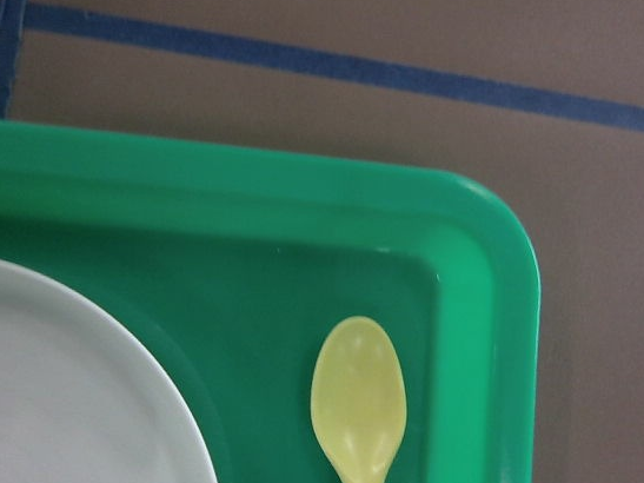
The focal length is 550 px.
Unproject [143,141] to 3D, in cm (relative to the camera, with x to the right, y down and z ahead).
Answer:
(-5.4, -3.0, 16.6)

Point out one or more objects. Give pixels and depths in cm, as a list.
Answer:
- green tray [488, 325]: 18.9 cm
- white plate [59, 409]: 18.0 cm

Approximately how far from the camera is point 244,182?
169 mm

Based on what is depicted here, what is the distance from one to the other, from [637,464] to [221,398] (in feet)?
0.550

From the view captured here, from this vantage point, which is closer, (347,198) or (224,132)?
(347,198)

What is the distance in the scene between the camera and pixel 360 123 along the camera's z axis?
0.214 meters

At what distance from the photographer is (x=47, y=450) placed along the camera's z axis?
179 mm

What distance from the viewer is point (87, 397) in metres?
0.181

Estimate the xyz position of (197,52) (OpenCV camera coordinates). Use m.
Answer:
(-0.048, -0.072, 0.210)

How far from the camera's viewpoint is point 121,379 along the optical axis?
7.11 inches

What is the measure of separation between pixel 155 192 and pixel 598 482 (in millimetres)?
202

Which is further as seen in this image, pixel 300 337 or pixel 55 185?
pixel 300 337

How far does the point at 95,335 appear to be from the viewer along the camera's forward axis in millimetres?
177

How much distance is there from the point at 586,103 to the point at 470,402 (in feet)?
0.431

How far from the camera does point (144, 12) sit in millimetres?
209

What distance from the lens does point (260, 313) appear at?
198 millimetres

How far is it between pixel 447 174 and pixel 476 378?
0.072 meters
